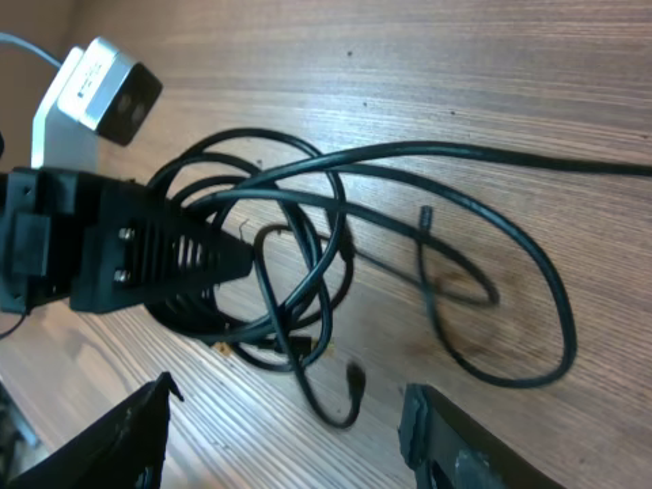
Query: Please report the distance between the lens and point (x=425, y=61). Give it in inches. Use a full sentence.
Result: The range from the camera to point (x=425, y=61) is 14.1 in.
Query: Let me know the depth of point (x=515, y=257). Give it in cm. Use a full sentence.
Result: Relative to the camera, point (x=515, y=257) sits at a depth of 30.4 cm.
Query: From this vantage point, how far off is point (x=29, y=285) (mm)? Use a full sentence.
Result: In this image, the depth of point (x=29, y=285) is roughly 180 mm.
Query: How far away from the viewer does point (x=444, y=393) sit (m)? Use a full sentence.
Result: From the viewpoint of this photo, point (x=444, y=393) is 0.316 m away.
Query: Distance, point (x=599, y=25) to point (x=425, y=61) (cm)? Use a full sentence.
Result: The estimated distance from point (x=425, y=61) to point (x=599, y=25) is 11.5 cm.
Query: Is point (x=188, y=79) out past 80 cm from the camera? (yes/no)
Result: no
